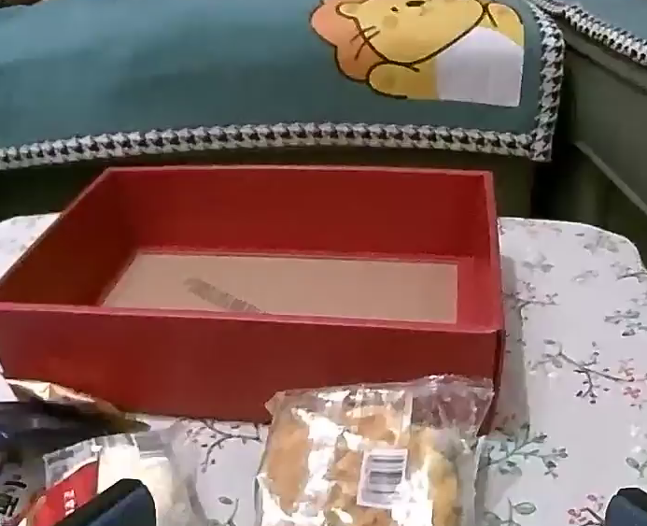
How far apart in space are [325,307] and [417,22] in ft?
1.29

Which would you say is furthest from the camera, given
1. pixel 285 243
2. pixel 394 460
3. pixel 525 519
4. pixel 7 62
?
pixel 7 62

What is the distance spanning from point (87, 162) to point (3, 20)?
423 millimetres

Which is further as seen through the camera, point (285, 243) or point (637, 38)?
point (637, 38)

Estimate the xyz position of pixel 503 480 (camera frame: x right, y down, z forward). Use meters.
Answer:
(0.086, 0.104, 0.316)

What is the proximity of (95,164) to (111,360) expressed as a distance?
17.39 inches

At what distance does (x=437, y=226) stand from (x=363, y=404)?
0.728 ft

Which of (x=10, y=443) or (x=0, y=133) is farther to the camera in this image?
(x=0, y=133)

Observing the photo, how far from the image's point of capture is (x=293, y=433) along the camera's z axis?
28.1cm

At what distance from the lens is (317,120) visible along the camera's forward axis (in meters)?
0.73

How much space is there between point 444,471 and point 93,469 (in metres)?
0.14

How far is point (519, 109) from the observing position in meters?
0.72

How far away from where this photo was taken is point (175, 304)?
1.524 feet

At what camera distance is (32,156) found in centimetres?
73.5

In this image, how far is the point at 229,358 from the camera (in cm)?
34.2

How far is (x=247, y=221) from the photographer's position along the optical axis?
1.663 feet

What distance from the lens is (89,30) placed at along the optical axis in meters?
0.72

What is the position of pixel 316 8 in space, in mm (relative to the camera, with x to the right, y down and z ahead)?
(-12, -274, 716)

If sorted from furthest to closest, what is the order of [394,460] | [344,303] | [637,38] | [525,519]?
[637,38], [344,303], [525,519], [394,460]

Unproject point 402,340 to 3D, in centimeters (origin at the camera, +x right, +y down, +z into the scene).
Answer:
(3.7, 3.6, 32.0)

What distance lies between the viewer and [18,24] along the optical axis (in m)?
0.81

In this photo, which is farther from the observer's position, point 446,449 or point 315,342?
point 315,342

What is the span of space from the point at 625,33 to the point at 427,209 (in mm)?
337
